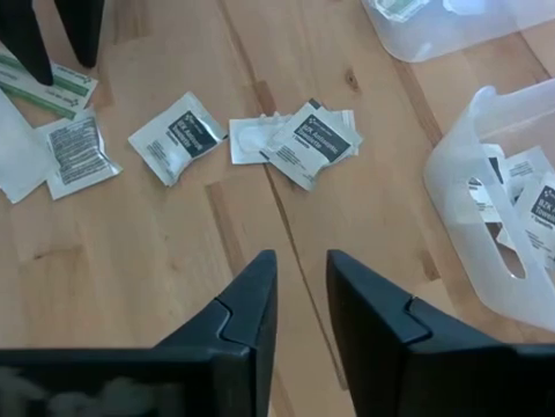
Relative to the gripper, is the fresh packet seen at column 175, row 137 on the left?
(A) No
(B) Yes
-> B
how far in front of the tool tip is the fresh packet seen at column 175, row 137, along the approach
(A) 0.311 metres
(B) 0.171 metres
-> B
